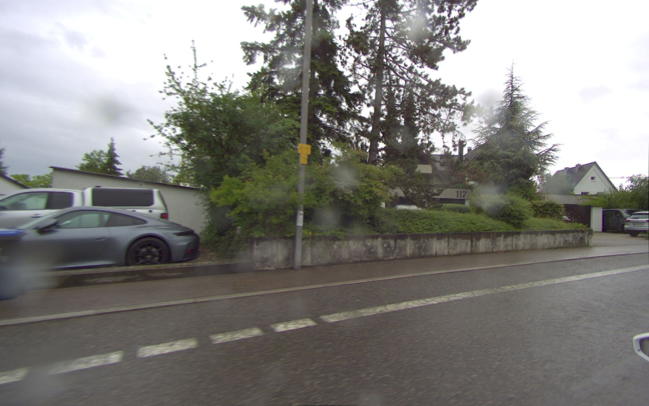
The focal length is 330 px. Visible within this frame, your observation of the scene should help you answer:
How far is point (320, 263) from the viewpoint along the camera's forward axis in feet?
25.0

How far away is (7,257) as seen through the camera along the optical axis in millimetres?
4586

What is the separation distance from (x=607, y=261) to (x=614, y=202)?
89.7 ft

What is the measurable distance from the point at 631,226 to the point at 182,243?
24699mm

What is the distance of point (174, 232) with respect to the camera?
22.2 feet

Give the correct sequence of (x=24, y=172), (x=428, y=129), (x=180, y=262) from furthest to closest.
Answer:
(x=24, y=172) > (x=428, y=129) > (x=180, y=262)

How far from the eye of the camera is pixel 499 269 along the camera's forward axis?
26.2 feet

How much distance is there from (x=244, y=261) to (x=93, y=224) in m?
2.76

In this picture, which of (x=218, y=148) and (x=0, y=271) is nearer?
(x=0, y=271)

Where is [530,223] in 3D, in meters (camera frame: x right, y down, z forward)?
(7.38, 0.64, 12.09)

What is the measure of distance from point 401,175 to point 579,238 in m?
8.33

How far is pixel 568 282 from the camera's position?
22.1 feet

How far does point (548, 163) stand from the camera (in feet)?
73.1

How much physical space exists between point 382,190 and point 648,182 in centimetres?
2561

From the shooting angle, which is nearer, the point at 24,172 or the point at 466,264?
the point at 466,264

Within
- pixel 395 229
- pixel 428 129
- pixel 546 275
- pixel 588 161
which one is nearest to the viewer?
pixel 546 275

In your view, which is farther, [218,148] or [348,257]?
[218,148]

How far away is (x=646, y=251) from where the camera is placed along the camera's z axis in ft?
38.0

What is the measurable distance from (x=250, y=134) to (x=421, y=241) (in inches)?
221

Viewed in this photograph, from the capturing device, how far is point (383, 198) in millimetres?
8765

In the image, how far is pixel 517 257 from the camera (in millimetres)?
9685

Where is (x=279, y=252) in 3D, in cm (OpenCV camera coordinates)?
(-102, 96, 713)

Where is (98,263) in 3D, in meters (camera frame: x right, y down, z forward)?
(-4.14, 1.01, 6.03)
